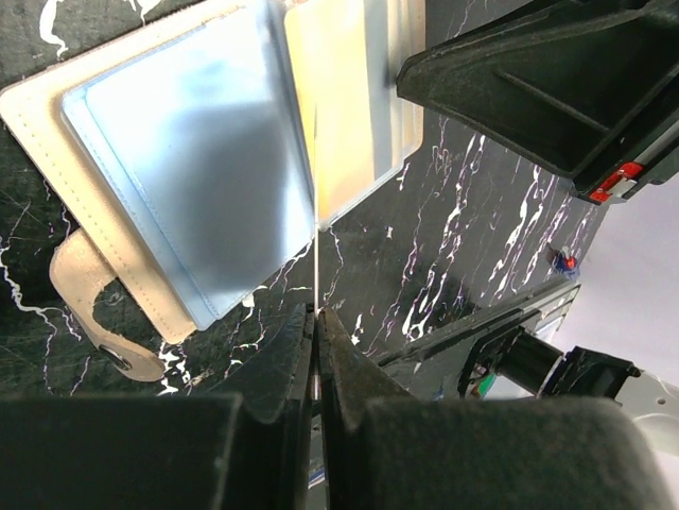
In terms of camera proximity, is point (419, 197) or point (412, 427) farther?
point (419, 197)

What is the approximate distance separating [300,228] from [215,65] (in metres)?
0.08

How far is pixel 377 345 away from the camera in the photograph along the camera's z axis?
1.053 ft

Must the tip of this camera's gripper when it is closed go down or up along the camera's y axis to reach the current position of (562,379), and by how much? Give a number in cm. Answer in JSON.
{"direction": "down", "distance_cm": 12.0}

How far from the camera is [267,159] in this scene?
165mm

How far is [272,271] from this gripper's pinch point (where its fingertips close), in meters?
0.05

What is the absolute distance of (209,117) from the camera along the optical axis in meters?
0.14

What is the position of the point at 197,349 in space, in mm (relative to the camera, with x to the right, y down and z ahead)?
(-60, 40, 192)

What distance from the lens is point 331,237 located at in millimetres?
227

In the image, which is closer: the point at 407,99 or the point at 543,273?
the point at 407,99

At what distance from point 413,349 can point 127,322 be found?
10.26 inches

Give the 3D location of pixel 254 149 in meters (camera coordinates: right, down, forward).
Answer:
(-0.030, -0.036, 0.158)

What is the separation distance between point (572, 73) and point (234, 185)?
0.420ft

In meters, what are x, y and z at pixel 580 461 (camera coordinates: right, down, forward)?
(0.016, 0.014, 0.031)

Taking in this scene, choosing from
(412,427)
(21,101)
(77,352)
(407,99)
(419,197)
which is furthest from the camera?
(419,197)

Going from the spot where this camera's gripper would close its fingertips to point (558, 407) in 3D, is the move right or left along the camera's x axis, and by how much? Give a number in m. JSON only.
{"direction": "right", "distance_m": 0.024}

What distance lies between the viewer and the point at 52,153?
0.12 meters

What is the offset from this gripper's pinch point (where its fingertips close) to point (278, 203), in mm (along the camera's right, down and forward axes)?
(-16, -39, 30)

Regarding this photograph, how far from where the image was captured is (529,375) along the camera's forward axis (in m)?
0.56

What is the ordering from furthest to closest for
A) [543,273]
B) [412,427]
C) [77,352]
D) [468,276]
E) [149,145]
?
[543,273], [468,276], [77,352], [149,145], [412,427]

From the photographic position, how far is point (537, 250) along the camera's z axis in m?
0.52

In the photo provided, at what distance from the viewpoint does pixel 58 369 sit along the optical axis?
5.80 inches

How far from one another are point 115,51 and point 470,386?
19.80 inches

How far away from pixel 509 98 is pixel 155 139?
133mm

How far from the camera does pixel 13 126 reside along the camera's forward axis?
0.352ft

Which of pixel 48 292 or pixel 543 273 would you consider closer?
pixel 48 292

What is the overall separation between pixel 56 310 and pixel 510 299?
1.580 ft
